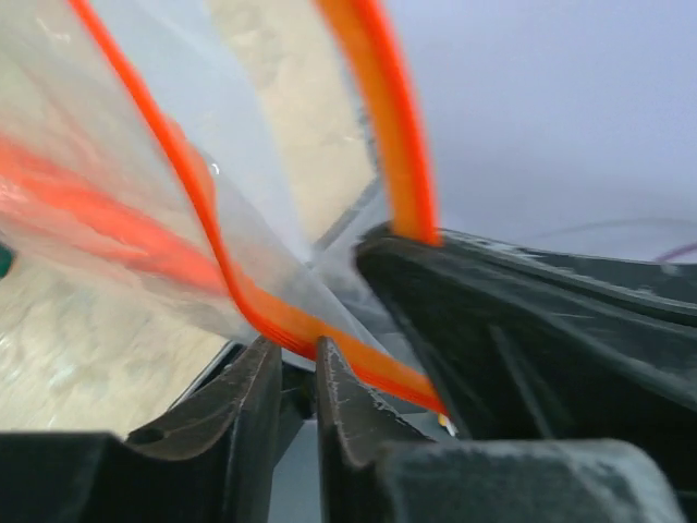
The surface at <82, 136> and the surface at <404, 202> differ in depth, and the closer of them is the surface at <404, 202>.
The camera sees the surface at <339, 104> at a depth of twenty-one inches.
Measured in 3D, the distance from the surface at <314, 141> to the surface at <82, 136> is ten inches.
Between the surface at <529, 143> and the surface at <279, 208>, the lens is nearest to the surface at <279, 208>.
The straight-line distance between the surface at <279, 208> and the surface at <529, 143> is twelve inches.
